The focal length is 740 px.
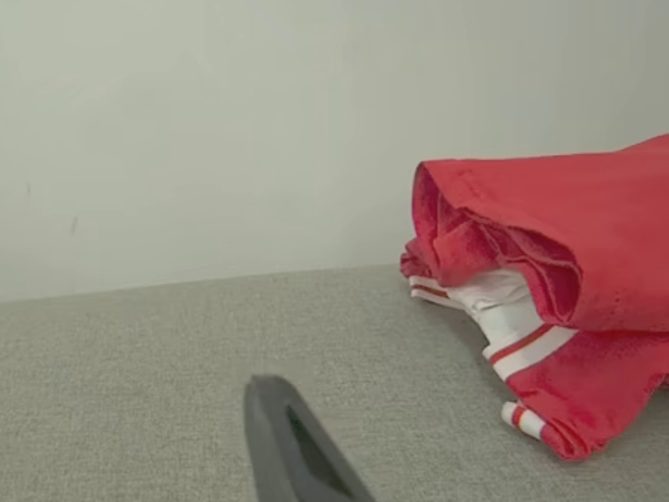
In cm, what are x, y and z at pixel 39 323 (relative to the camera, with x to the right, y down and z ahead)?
(-17.4, 4.0, 41.5)

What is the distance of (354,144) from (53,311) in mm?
301

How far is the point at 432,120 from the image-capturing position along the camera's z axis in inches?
25.38

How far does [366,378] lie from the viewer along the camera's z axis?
352 mm

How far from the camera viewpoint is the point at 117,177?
612 millimetres

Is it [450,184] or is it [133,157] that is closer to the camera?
[450,184]

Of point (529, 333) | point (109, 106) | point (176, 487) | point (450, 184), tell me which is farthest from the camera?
point (109, 106)

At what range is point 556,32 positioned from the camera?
0.640 m

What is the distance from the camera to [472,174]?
15.96 inches

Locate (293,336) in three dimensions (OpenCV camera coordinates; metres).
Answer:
(-0.021, 0.044, 0.394)

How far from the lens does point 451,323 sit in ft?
1.339

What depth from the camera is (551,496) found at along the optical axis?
28.3 cm

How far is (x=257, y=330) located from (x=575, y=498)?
7.09 inches

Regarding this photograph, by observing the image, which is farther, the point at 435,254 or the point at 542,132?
the point at 542,132

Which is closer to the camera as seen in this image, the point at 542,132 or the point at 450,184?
the point at 450,184

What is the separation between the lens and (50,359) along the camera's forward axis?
369 mm

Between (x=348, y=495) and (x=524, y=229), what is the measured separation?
10.53 inches

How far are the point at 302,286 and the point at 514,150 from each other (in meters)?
0.270

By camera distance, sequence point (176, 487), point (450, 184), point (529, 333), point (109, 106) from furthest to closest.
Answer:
1. point (109, 106)
2. point (450, 184)
3. point (529, 333)
4. point (176, 487)

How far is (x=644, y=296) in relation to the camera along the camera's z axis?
0.305 meters

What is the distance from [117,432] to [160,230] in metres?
0.347

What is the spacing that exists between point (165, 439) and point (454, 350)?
0.151 m

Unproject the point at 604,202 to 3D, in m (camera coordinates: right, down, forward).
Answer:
(0.113, -0.019, 0.369)
